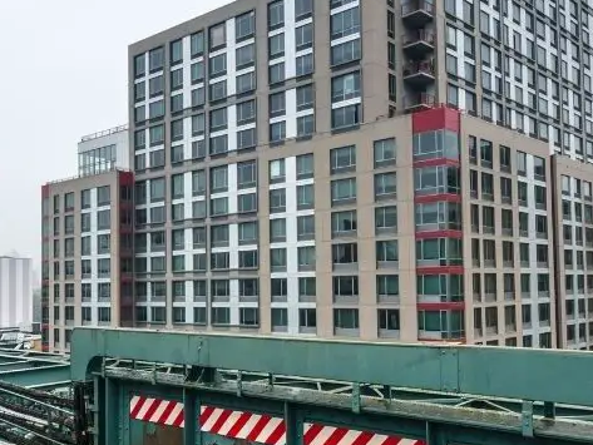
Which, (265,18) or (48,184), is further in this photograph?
(48,184)

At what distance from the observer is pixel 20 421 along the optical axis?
12140mm

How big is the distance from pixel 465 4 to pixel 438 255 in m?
21.8

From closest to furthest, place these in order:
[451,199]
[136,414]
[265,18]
[136,414], [451,199], [265,18]

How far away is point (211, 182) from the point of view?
2048 inches

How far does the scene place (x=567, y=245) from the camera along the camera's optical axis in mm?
51537

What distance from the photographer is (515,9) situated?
54.7m

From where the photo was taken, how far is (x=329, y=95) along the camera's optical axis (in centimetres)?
4569

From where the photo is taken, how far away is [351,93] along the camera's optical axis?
44625 mm

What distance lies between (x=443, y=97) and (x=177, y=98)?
77.8ft

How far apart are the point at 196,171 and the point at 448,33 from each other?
22.6 meters

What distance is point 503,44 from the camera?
172 ft

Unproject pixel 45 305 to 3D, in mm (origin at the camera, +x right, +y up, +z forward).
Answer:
(-25615, -8503, 64253)

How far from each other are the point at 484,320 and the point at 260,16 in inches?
1122

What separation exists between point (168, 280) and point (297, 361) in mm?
49093

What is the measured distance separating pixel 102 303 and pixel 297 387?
182 ft

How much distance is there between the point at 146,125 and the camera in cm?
5888

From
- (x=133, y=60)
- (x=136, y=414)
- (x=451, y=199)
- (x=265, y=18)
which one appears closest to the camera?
(x=136, y=414)

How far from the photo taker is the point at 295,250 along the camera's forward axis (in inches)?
1759

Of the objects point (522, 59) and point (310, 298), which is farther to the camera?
point (522, 59)

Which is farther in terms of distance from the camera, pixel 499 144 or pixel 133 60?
pixel 133 60

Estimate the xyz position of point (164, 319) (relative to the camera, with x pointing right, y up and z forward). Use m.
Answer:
(-11.34, -8.36, 54.13)

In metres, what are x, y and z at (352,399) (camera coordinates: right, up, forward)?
(0.53, -1.66, 5.84)
